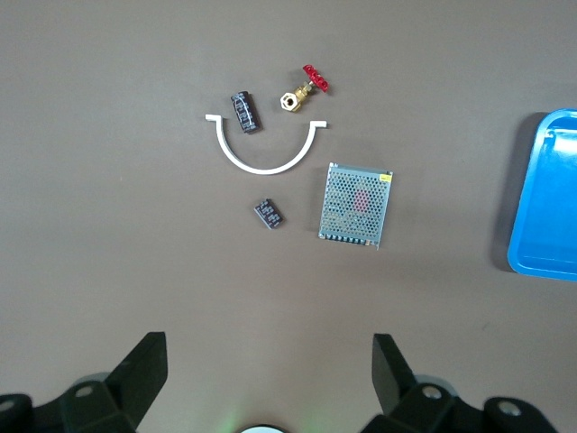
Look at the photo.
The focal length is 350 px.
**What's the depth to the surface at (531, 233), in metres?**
~0.584 m

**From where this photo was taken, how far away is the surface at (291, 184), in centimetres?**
~60.2 cm

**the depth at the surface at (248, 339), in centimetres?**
~66.2 cm

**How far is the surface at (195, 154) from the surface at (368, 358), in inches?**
~19.2 in

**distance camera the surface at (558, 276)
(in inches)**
~22.3 in

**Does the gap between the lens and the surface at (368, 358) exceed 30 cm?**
yes

